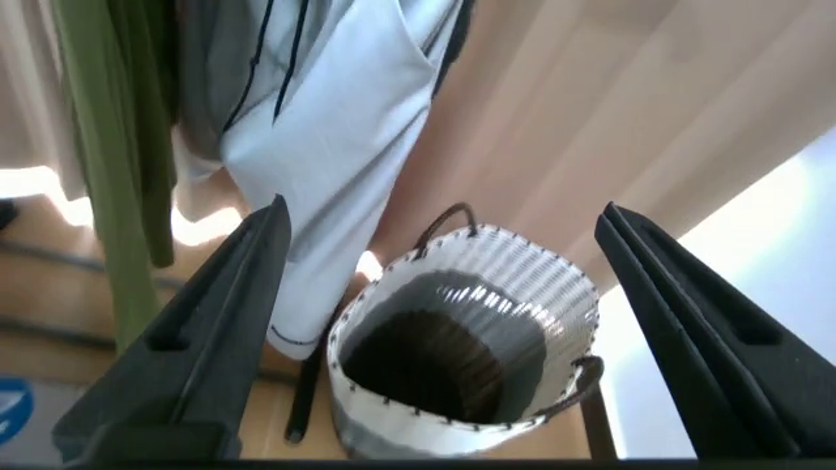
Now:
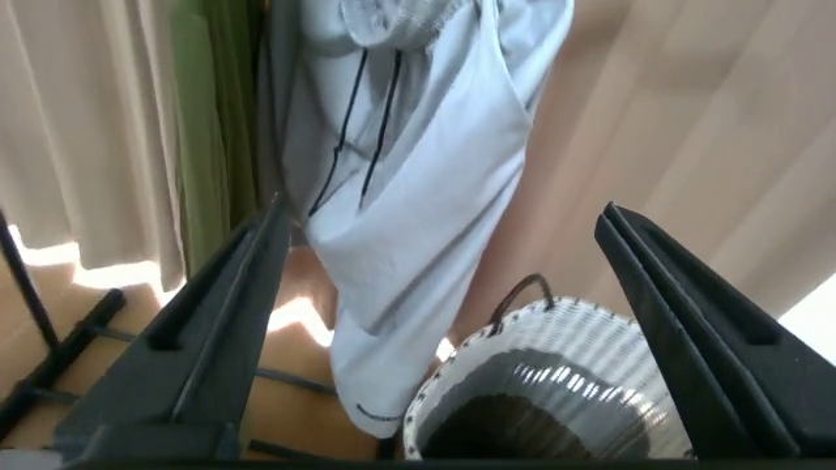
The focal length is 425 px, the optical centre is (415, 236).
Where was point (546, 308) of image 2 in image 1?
[469, 235]
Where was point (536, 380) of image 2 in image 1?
[455, 298]
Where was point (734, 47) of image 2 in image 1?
out of view
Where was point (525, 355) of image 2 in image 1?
[447, 277]
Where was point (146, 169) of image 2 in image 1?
[27, 58]
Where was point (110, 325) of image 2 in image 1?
[6, 239]
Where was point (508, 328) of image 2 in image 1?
[432, 253]
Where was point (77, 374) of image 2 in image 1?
out of view
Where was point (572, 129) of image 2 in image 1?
[511, 57]
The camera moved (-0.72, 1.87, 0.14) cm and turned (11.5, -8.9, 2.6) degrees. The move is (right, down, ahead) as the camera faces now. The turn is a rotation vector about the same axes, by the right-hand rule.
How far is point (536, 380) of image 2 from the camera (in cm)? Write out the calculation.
Match in image 1: (455, 298)
Lens distortion: small
With the camera's turn undone = (455, 298) rotated by (-11.5, 8.9, -2.6) degrees = (532, 389)
Disparity in y = 389 - 380 = 9 px, too small to triangulate
Estimated depth ≈ 96.1 cm
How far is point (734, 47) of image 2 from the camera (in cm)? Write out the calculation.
Match in image 1: out of view, so can't triangulate
Estimated depth ≈ 72.7 cm
